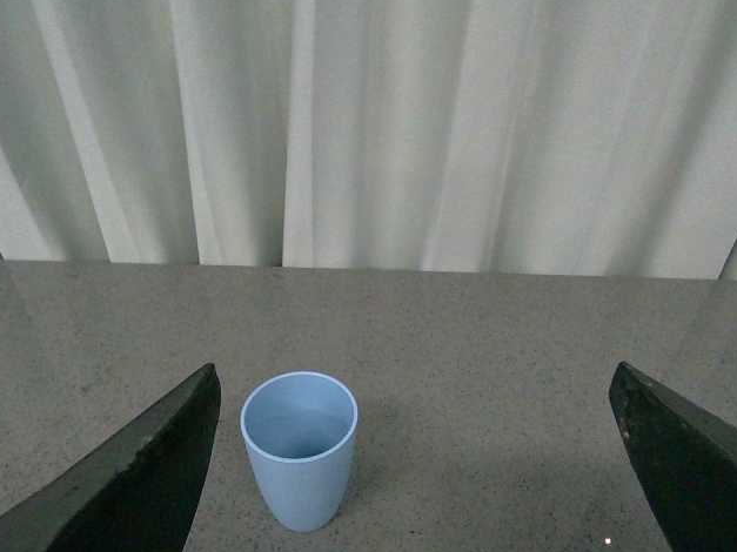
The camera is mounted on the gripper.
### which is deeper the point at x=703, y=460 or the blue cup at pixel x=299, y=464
The blue cup at pixel x=299, y=464

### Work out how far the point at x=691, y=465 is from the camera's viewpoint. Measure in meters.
Roughly 0.077 m

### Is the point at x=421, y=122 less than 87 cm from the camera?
Yes

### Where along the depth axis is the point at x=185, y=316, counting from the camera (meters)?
Roughly 0.595 m

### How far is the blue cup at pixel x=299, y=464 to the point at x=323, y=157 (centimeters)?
Roughly 42.3 cm

